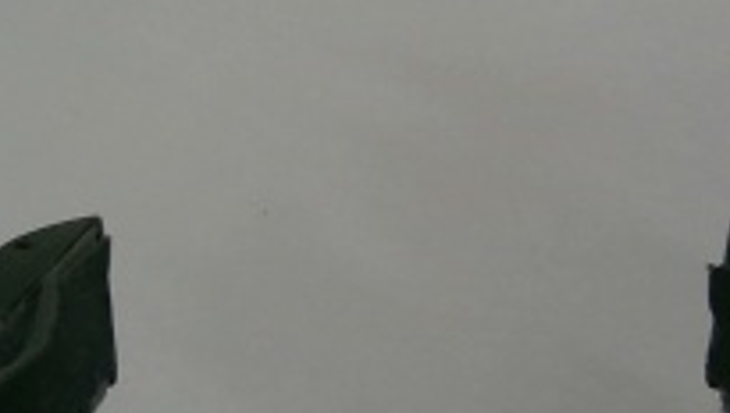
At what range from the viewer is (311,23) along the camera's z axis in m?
0.249

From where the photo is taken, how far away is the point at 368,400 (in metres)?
0.179

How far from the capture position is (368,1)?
252 mm

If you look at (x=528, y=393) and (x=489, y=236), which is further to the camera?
(x=489, y=236)

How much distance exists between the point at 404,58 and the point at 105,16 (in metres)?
0.106

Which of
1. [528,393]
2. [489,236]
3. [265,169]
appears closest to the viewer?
[528,393]

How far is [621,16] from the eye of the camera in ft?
0.775

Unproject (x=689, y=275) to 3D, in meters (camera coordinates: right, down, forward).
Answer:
(0.078, 0.017, 0.187)

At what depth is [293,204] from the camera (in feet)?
0.695

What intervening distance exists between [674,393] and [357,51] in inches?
5.21

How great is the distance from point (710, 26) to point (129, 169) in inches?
6.90

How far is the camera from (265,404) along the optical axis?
18.2 centimetres

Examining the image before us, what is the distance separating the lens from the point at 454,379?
180 mm

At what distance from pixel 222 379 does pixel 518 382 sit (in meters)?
0.070

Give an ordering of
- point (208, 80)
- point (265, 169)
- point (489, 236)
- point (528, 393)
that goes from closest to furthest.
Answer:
point (528, 393)
point (489, 236)
point (265, 169)
point (208, 80)

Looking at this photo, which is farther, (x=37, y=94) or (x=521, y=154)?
(x=37, y=94)

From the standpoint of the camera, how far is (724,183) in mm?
201

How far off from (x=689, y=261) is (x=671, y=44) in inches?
2.84

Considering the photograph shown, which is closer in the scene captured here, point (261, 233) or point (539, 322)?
point (539, 322)

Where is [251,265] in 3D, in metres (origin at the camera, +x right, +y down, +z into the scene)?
(-0.030, 0.015, 0.203)

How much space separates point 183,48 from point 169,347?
105mm

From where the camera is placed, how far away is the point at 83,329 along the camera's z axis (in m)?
0.087

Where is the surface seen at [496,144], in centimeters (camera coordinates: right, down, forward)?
(3.6, -1.7, 21.5)
